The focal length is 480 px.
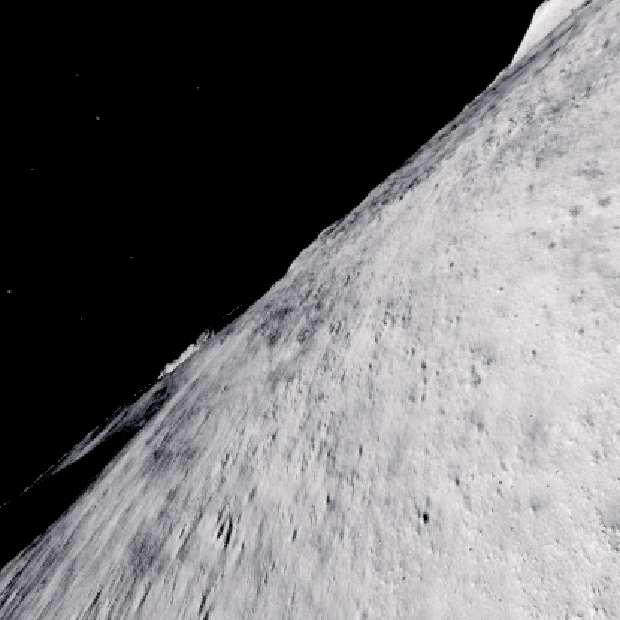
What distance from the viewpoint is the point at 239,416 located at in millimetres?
29744

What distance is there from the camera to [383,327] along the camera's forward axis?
64.4ft

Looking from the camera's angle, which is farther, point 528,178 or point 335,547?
point 528,178

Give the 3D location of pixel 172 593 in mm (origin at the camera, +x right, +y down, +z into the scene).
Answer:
(-5405, 10856, 18847)

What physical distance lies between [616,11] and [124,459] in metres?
61.1

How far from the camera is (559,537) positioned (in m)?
7.47

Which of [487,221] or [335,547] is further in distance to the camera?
[487,221]

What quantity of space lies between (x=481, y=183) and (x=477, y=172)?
2.46 meters

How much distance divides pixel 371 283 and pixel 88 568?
83.9ft

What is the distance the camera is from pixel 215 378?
1964 inches

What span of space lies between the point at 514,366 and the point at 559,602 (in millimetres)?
4668

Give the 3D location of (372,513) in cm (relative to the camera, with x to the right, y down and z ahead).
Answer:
(138, 472, 1193)

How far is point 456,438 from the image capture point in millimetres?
10892

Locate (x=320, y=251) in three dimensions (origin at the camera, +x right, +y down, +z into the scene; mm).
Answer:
(1294, -9505, 76261)

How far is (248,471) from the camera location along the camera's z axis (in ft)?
70.1

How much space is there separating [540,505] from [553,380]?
7.70 ft

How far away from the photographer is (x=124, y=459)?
59.0 m

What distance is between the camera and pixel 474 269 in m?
15.6

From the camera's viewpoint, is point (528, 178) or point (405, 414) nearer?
point (405, 414)

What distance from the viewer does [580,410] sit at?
841cm

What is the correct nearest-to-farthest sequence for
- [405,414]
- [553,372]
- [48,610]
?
1. [553,372]
2. [405,414]
3. [48,610]

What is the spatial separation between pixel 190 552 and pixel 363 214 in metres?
56.7

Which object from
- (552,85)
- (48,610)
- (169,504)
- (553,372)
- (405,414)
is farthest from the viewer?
(48,610)
